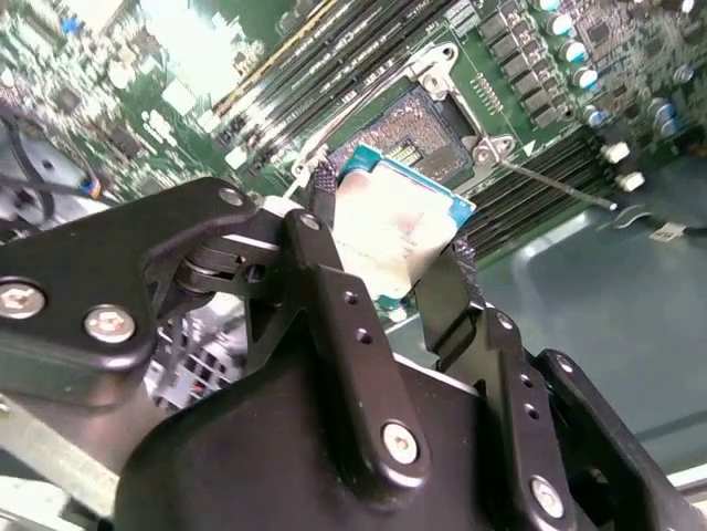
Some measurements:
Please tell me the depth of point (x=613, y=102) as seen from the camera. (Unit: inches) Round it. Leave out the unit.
8
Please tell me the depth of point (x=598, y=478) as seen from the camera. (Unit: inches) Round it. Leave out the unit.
4
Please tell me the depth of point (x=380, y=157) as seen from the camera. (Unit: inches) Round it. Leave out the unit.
5
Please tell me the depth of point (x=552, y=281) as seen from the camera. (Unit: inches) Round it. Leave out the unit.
9
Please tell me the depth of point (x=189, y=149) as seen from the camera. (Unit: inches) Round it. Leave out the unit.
9
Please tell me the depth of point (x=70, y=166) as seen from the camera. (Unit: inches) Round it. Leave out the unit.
10
